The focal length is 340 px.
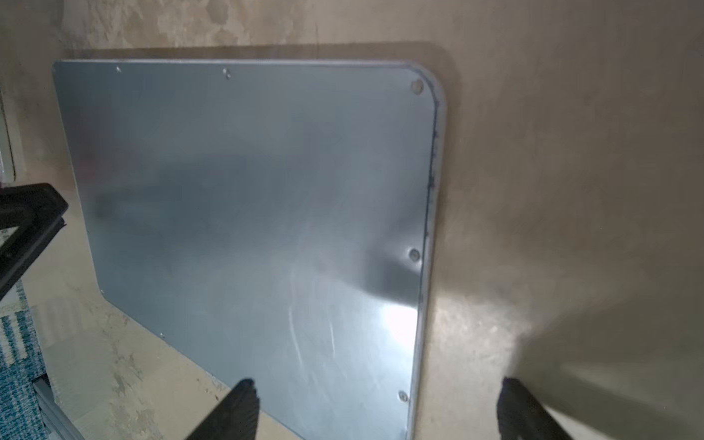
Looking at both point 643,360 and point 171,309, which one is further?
point 171,309

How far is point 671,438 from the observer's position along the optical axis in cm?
7.8

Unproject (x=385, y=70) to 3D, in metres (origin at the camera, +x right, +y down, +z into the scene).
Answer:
(0.010, -0.041, 0.096)

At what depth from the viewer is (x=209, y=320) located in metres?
0.187

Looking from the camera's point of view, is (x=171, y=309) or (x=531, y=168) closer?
(x=531, y=168)

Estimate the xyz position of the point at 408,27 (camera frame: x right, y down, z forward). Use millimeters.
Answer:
(16, -50, 91)

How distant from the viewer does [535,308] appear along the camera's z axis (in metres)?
0.090

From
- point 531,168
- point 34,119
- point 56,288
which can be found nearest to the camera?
point 531,168

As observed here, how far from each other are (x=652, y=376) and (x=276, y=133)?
0.129 m

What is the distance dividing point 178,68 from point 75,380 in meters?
0.393

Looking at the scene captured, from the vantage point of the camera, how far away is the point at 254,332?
0.165 metres

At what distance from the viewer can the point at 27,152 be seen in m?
0.298

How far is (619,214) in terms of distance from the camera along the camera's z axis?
0.240 feet

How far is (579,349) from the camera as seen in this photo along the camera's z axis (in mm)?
86

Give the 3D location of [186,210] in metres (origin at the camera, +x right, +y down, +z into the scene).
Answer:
(-0.081, -0.005, 0.172)

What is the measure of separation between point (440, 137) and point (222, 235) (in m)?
0.111

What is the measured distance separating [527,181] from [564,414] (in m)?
0.063

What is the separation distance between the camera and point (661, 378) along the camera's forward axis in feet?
0.251

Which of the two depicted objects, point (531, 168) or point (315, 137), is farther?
point (315, 137)

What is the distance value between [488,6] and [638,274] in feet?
0.228

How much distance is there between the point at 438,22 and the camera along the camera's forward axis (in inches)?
3.38

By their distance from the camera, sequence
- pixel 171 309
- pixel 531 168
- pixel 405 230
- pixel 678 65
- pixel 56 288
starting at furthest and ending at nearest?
pixel 56 288 → pixel 171 309 → pixel 405 230 → pixel 531 168 → pixel 678 65
